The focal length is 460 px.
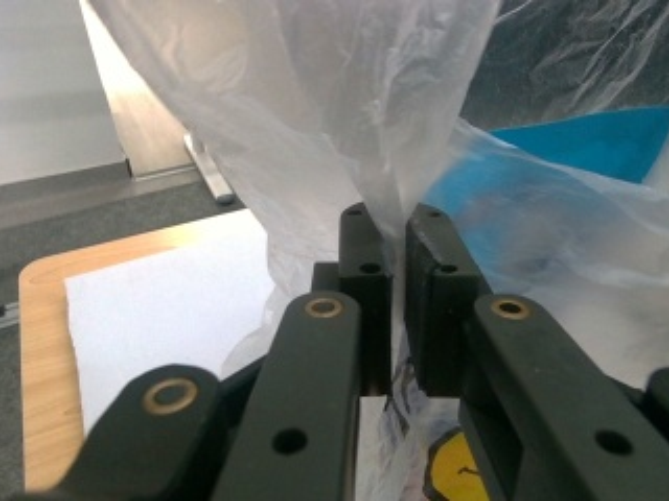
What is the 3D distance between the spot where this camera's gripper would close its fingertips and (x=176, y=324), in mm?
348

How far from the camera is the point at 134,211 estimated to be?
1578 millimetres

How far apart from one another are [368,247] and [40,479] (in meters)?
0.355

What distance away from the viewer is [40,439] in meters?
0.350

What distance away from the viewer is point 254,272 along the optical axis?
0.469m

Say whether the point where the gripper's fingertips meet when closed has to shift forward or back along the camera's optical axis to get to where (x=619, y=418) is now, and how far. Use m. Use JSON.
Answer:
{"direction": "back", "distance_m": 0.058}

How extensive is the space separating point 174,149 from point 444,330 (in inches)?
79.05

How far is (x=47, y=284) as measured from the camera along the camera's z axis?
470 mm

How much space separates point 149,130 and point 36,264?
1.695m

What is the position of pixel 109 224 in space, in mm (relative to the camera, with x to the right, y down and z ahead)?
(-730, -86, 1518)

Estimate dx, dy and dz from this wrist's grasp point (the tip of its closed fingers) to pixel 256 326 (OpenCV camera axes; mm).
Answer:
(-81, 74, 308)

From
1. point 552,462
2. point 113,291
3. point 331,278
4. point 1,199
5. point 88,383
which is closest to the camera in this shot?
point 552,462

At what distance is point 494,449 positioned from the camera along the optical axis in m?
0.067

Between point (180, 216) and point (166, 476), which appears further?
point (180, 216)

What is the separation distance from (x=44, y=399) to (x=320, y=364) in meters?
0.400

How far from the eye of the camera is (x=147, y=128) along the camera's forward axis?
6.663ft

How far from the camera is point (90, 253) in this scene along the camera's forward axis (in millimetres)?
504

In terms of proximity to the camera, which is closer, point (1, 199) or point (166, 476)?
point (166, 476)

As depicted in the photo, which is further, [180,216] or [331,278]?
[180,216]

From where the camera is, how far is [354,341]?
68mm

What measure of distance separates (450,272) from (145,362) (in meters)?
0.358

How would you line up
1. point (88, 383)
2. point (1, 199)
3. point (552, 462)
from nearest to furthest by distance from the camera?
point (552, 462), point (88, 383), point (1, 199)

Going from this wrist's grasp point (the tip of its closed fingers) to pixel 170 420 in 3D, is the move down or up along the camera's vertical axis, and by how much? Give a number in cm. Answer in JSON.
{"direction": "down", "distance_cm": 2.6}

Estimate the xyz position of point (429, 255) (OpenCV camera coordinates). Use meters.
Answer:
(0.018, 0.001, 0.087)

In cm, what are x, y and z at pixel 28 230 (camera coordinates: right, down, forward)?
(-95.2, -6.2, 146.0)

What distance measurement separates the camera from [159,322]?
0.414 metres

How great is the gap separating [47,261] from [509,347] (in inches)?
21.42
